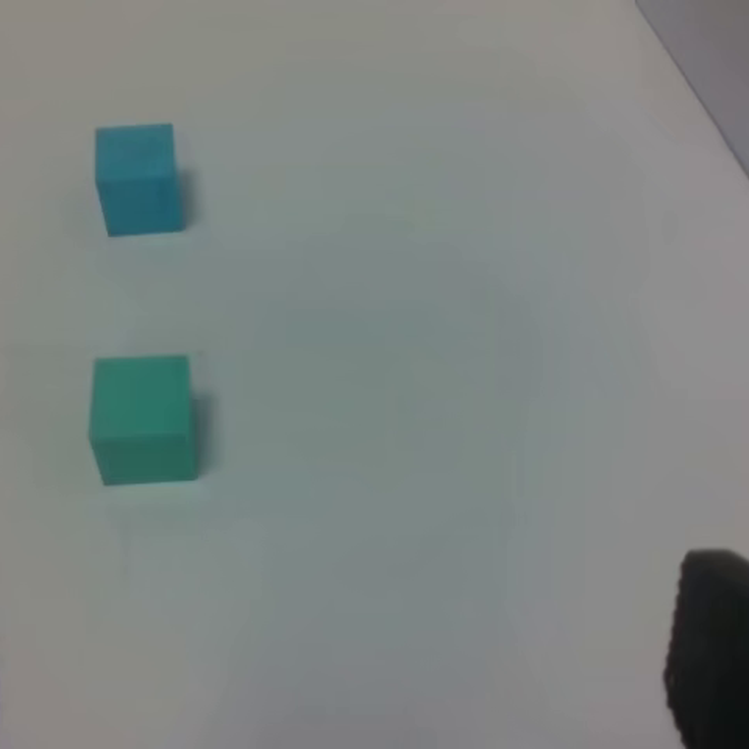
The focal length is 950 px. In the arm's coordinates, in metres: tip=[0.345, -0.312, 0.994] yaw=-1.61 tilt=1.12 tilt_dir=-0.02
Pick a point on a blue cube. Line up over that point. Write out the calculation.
Blue cube: at (138, 178)
Going straight down, the gripper lands: below the picture
Error right in the picture ~ -0.073 m
Error up in the picture ~ 0.330 m
Picture right, in the arm's axes = (cos(yaw), sin(yaw)) = (cos(-1.61), sin(-1.61)) = (-0.039, -0.999)
Picture up, in the arm's axes = (-sin(yaw), cos(yaw)) = (0.999, -0.039)
Move = error right * picture right + error up * picture up = -0.073 * (-0.039, -0.999) + 0.330 * (0.999, -0.039) = (0.333, 0.060) m
Goal = tip + move = (0.345, -0.312) + (0.333, 0.060) = (0.678, -0.252) m
Distance to move = sqrt(0.333**2 + 0.060**2) = 0.338 m
Already lined up (within 0.02 m)? 0.338 >= 0.02, so no
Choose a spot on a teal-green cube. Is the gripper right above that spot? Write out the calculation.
Teal-green cube: at (142, 418)
Going straight down, the gripper lands: below the picture
Error right in the picture ~ -0.060 m
Error up in the picture ~ 0.185 m
Picture right, in the arm's axes = (cos(yaw), sin(yaw)) = (cos(-1.61), sin(-1.61)) = (-0.039, -0.999)
Picture up, in the arm's axes = (-sin(yaw), cos(yaw)) = (0.999, -0.039)
Move = error right * picture right + error up * picture up = -0.060 * (-0.039, -0.999) + 0.185 * (0.999, -0.039) = (0.187, 0.053) m
Goal = tip + move = (0.345, -0.312) + (0.187, 0.053) = (0.532, -0.259) m
Distance to move = sqrt(0.187**2 + 0.053**2) = 0.194 m
Lined up (within 0.02 m)? 0.194 >= 0.02, so no
